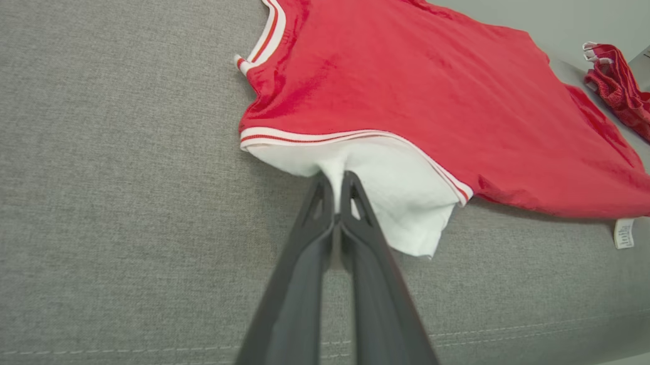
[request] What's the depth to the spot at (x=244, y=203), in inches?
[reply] The spot at (x=244, y=203) sits about 7.0in away.
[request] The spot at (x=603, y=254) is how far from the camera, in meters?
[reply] Approximately 0.270m.
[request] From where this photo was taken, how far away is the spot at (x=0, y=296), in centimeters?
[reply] I'd say 12.6cm.
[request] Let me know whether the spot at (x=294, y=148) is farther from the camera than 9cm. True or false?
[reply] True
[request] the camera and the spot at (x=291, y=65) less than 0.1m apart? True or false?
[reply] False
